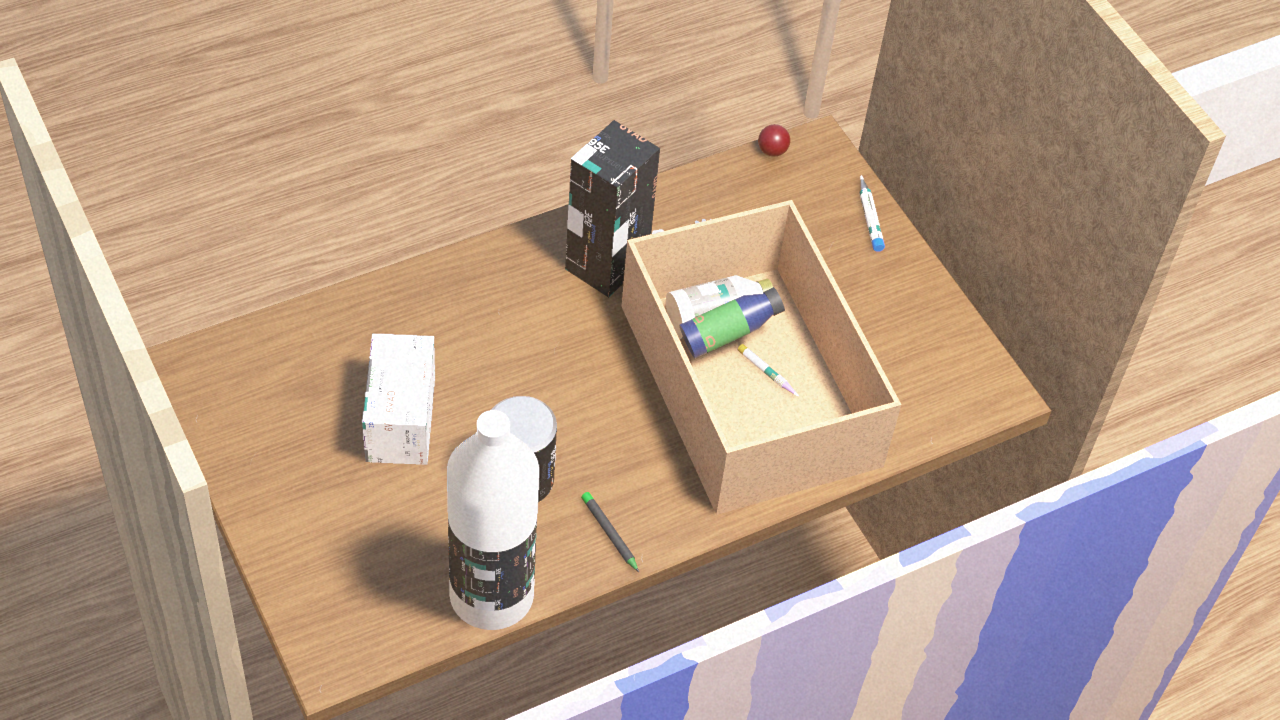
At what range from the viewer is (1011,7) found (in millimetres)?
2252

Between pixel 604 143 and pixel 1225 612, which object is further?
pixel 1225 612

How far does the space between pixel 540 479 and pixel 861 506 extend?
3.341ft

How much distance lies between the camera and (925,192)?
2.576 meters

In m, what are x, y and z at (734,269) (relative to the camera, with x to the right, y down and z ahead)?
(0.110, -0.106, 2.402)

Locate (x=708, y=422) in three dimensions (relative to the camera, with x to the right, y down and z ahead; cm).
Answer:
(7.2, 6.6, 216.8)

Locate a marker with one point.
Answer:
[871, 216]

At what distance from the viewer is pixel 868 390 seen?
7.375ft

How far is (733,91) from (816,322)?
4.540 feet

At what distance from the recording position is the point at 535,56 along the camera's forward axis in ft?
12.091

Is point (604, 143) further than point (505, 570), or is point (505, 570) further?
point (604, 143)

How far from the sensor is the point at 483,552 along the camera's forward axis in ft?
6.574

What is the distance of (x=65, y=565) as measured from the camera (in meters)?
3.009

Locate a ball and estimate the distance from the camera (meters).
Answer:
(774, 140), 2.513 meters

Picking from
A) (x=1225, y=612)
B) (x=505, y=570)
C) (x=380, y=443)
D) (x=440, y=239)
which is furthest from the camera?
(x=440, y=239)

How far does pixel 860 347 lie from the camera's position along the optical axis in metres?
2.239

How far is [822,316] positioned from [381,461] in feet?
1.709

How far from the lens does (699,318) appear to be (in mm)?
2302

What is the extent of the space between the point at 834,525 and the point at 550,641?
1.567 feet
